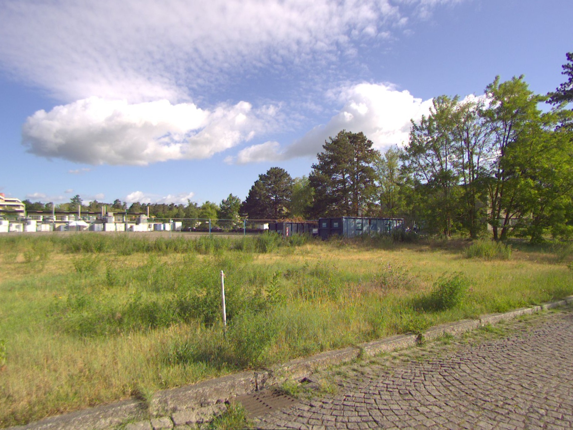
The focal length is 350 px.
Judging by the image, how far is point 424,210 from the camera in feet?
78.6

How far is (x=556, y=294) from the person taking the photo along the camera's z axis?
25.2 feet

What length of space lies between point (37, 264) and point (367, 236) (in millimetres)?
17986

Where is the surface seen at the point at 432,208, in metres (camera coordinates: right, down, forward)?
(9.73, -0.40, 24.05)

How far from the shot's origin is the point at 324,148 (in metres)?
68.2

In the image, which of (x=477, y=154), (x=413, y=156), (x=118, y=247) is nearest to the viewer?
(x=118, y=247)

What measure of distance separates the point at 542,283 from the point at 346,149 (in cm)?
5824

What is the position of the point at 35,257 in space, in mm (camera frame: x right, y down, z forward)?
(-9276, 1510, 12590)

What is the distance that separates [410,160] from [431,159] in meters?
2.47

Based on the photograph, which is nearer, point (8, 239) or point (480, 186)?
point (8, 239)

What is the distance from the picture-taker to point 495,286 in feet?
25.2

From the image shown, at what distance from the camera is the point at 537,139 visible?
23.0 m

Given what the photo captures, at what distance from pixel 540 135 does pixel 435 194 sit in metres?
6.64

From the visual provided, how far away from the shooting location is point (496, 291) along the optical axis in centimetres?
714

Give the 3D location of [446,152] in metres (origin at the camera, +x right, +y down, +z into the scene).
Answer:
(11.77, -4.44, 26.62)

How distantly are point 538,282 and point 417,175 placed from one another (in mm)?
21272

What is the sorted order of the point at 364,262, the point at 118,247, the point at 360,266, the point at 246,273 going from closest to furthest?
1. the point at 246,273
2. the point at 360,266
3. the point at 364,262
4. the point at 118,247

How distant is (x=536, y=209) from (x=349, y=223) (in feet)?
35.2

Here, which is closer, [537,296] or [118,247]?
[537,296]

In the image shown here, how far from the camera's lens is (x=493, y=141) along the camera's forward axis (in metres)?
24.0

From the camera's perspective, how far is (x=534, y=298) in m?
7.14

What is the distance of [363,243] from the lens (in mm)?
21008

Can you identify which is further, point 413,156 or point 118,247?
point 413,156
